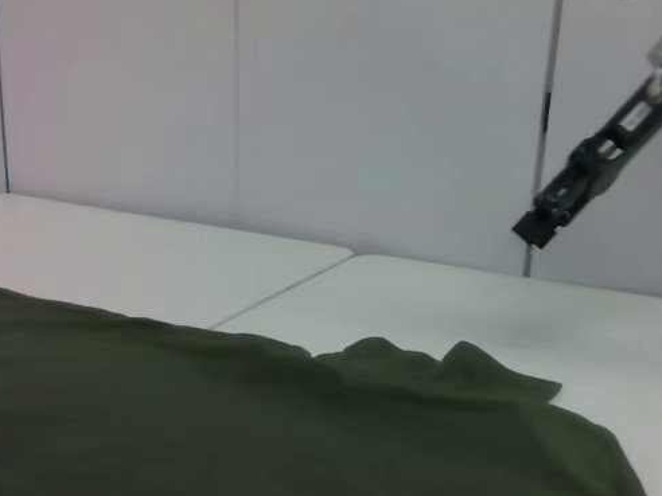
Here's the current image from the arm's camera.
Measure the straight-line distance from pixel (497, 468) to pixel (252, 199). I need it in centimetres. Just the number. 62.0
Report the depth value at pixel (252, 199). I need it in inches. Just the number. 40.7
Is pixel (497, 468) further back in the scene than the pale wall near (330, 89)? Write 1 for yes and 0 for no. 0
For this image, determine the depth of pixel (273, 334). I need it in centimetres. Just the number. 69.2
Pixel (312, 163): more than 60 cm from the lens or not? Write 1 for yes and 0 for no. 1
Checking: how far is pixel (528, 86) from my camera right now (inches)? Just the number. 33.8
